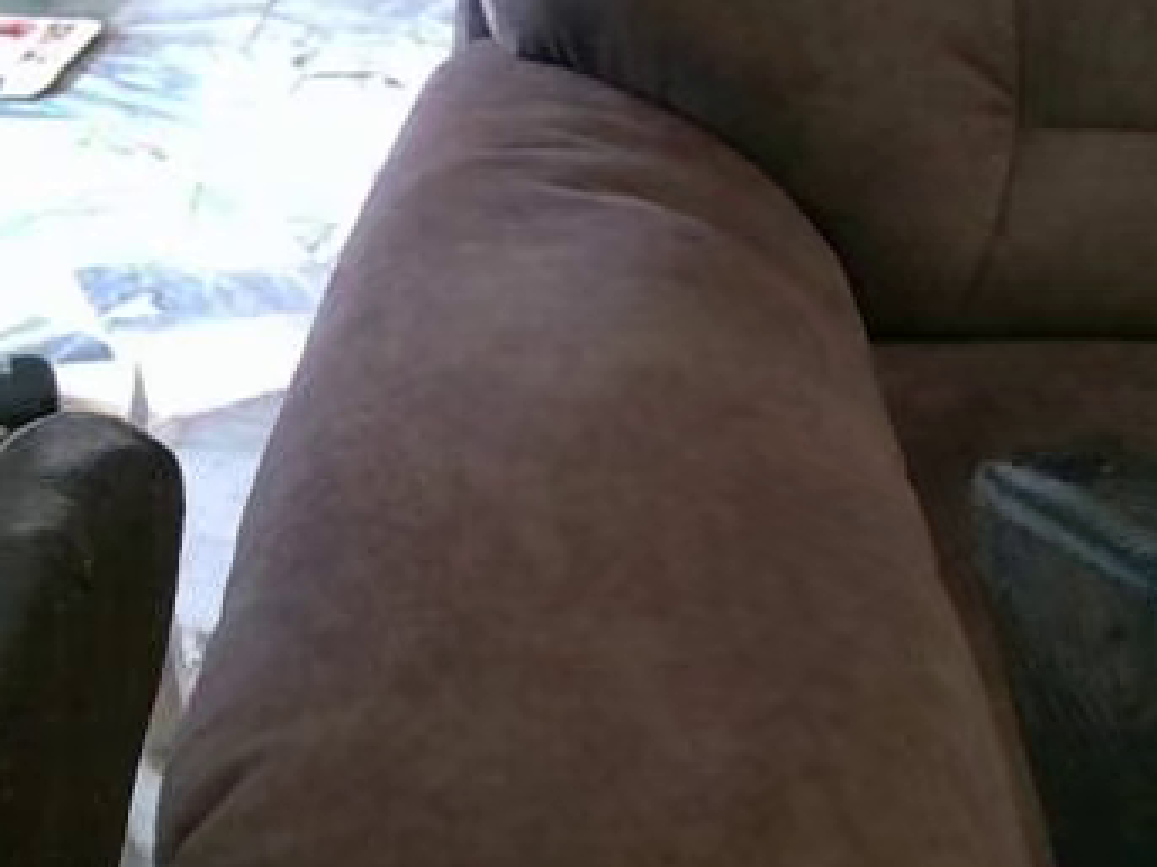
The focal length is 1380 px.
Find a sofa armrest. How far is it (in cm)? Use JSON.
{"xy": [595, 861], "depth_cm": 35.6}
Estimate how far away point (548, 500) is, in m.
0.454
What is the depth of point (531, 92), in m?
0.785
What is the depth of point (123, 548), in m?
0.086
